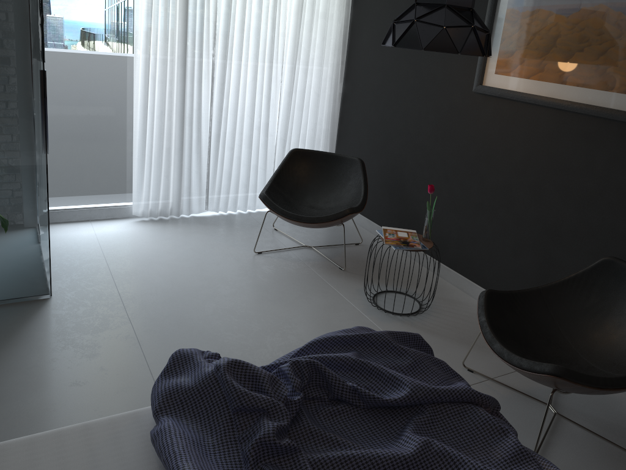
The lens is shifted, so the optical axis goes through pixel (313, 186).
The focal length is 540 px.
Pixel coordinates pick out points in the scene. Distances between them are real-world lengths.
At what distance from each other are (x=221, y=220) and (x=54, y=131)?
1451 millimetres

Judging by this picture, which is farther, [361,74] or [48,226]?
[361,74]

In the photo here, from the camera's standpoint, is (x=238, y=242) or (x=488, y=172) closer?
(x=488, y=172)

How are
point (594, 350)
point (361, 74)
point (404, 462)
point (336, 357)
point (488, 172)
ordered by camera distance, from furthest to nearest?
point (361, 74) → point (488, 172) → point (594, 350) → point (336, 357) → point (404, 462)

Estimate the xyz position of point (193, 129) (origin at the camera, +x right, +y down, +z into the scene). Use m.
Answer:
(-0.97, -0.47, 4.40)

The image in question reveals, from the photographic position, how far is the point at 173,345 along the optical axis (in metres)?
2.76

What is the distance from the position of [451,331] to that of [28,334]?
90.4 inches

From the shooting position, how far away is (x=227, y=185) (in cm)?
465

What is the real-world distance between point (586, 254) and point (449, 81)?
1.48m

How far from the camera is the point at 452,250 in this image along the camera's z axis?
3.80m

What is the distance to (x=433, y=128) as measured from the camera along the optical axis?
3.91 meters

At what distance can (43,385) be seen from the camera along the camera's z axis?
2.37 metres

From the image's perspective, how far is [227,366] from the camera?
60.9 inches

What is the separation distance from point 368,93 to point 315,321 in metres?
2.20

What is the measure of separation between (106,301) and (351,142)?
8.38ft

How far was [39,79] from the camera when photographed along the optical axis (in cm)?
274

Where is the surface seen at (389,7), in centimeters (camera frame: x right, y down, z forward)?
(60, -142, 429)

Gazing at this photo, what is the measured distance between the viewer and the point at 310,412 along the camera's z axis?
1594 mm

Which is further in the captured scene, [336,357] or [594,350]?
[594,350]

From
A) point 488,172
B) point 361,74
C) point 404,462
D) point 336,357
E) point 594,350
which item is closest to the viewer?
point 404,462

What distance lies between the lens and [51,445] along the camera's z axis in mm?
1493

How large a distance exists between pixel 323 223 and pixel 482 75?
1.42 metres

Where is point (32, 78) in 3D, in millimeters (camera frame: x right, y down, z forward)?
(-1413, -544, 2722)
